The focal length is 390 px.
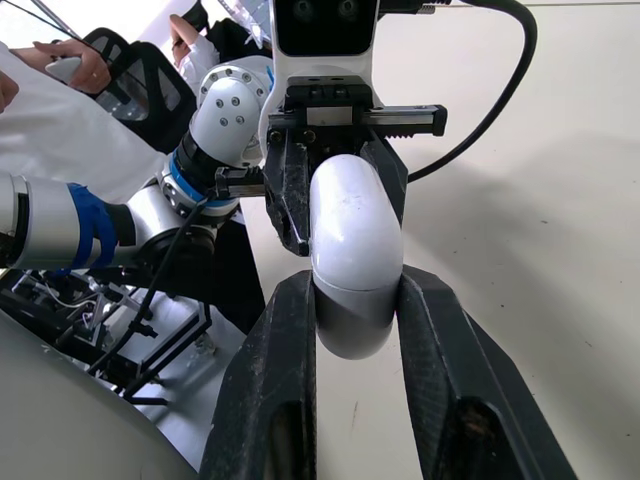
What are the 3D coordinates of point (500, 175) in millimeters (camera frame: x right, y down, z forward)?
(129, -48, 281)

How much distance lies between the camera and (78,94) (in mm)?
802

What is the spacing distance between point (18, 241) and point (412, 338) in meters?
0.292

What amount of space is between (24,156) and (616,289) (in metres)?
0.877

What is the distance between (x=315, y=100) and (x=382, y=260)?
0.112 metres

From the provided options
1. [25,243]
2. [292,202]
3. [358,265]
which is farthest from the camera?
[25,243]

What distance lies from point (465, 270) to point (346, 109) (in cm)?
13.4

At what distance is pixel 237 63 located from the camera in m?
0.291

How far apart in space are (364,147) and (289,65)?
0.051m

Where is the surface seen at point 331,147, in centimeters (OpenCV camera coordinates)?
(0.4, -4.3, 17.9)

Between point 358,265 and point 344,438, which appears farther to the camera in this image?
point 344,438

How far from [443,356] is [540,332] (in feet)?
0.538

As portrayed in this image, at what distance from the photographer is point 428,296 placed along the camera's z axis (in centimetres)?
7.6

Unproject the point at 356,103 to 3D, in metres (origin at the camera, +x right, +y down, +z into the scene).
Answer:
(0.016, -0.062, 0.176)

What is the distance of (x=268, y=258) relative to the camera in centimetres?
41.5

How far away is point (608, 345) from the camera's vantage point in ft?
0.574

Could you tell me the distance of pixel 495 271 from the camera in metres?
0.235

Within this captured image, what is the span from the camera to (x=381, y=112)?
0.599ft

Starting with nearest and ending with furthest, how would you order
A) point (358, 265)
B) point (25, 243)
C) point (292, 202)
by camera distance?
point (358, 265), point (292, 202), point (25, 243)

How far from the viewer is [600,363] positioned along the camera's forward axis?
0.567 ft

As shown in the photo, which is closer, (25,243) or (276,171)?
(276,171)

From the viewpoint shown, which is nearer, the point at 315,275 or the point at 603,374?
the point at 315,275

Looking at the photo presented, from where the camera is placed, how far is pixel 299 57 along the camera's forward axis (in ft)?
0.568
